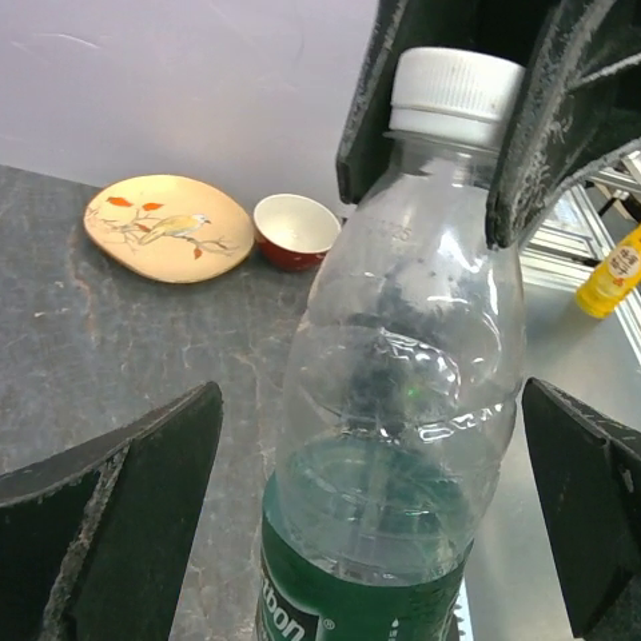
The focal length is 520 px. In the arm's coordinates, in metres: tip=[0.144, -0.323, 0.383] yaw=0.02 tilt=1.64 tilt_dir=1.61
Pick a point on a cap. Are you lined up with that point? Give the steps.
Cap: at (454, 92)
Where the gripper would land if lowered straight down: (370, 387)
Offset right in the picture: about -0.006 m (as if seen from straight overhead; perspective puts the point's pixel right of the landing spot)
Offset up in the picture: about 0.018 m
Picture right, in the arm's axes = (cos(yaw), sin(yaw)) = (cos(0.02), sin(0.02)) = (1.000, 0.020)
Picture up, in the arm's axes = (-sin(yaw), cos(yaw)) = (-0.020, 1.000)
Move = offset right * picture right + offset up * picture up = -0.006 * (1.000, 0.020) + 0.018 * (-0.020, 1.000) = (-0.006, 0.018) m
Goal = tip + move = (0.144, -0.323) + (-0.006, 0.018) = (0.138, -0.305) m
Length of the move = sqrt((-0.006)^2 + 0.018^2) = 0.019 m
Lined up (within 0.02 m)? 0.019 < 0.02, so yes
